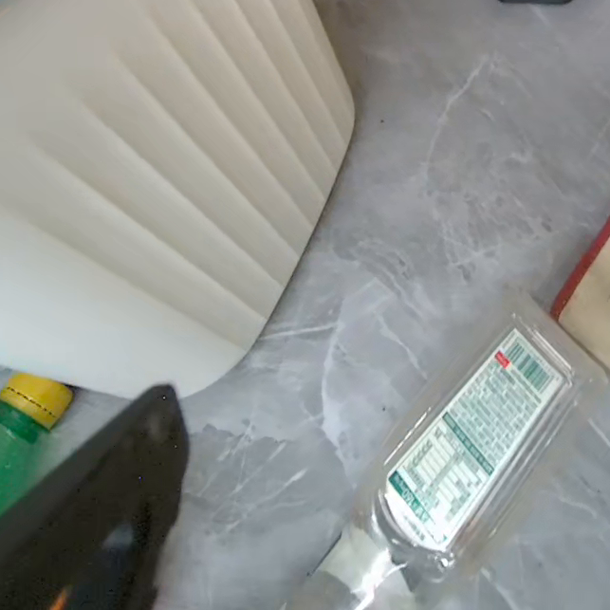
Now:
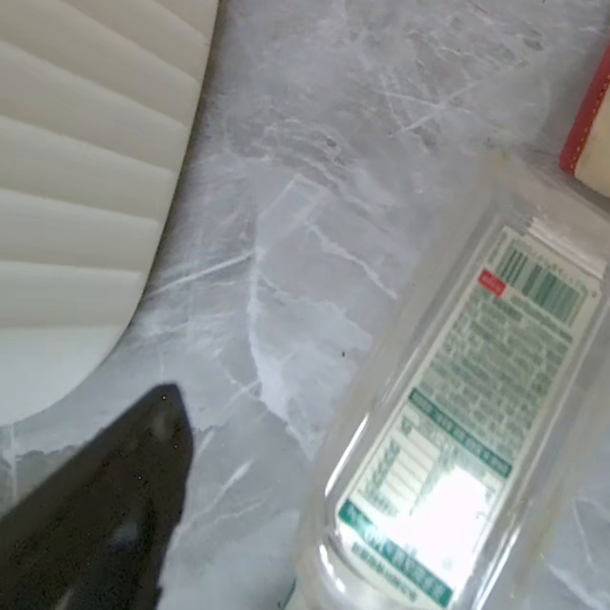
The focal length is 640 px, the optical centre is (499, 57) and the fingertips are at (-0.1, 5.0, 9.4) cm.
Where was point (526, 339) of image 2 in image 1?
[515, 396]
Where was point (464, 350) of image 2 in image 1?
[479, 395]
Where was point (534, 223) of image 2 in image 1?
[533, 332]
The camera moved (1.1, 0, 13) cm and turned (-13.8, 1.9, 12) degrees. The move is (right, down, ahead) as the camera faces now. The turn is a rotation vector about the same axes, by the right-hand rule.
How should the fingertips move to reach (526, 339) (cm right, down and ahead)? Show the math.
Same point in image 1: (515, 396)
Lens distortion: small, but non-square pixels can throw off triangulation
Depth by eye: about 14.1 cm
Right of the camera: about 0.6 cm
Down from the camera: about 5.8 cm
From the fingertips = (right, down, depth) - fingertips = (0.6, 5.8, 14.1) - (-0.1, 5.0, 9.4) = (0.7, 0.8, 4.7) cm
Between the fingers? no
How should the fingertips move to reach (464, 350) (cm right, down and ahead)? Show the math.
Same point in image 1: (479, 395)
Lens distortion: small, but non-square pixels can throw off triangulation
Depth by eye: about 14.3 cm
Right of the camera: about -0.8 cm
Down from the camera: about 6.1 cm
From the fingertips = (right, down, depth) - fingertips = (-0.8, 6.1, 14.3) - (-0.1, 5.0, 9.4) = (-0.7, 1.1, 4.9) cm
Between the fingers? no
